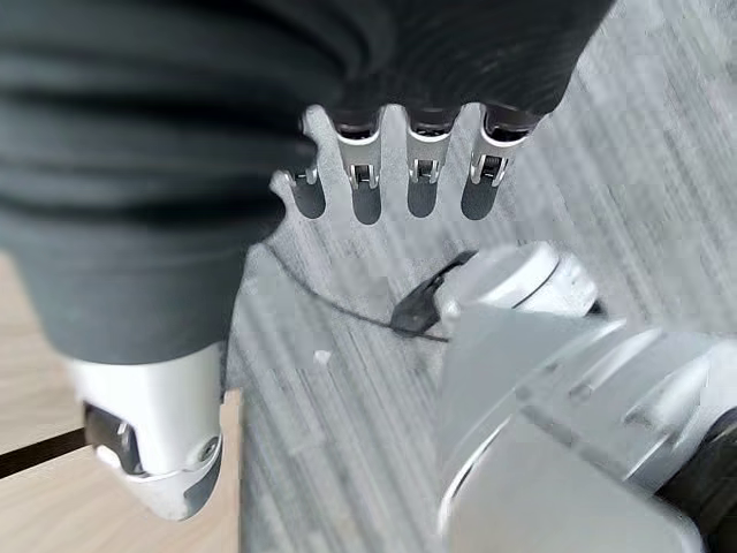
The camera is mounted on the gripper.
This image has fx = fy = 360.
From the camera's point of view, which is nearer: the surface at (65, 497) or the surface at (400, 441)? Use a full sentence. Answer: Of the surface at (65, 497) and the surface at (400, 441), the shallower in depth is the surface at (65, 497).
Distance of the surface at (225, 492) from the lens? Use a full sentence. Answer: The range from the camera to the surface at (225, 492) is 0.680 metres.
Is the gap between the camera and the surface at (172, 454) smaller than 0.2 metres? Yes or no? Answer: Yes
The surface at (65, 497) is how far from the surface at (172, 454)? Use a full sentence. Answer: The distance separating the surface at (172, 454) and the surface at (65, 497) is roughly 0.543 metres.
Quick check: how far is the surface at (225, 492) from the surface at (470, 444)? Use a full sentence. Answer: The real-world distance between the surface at (225, 492) and the surface at (470, 444) is approximately 0.651 metres.
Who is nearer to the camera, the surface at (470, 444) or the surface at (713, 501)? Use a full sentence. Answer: Of the surface at (470, 444) and the surface at (713, 501), the camera is closer to the surface at (713, 501).
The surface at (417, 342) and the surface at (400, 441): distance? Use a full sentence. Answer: The distance from the surface at (417, 342) to the surface at (400, 441) is 0.172 metres.
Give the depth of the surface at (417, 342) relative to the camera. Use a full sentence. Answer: In camera coordinates, the surface at (417, 342) has a depth of 0.611 metres.
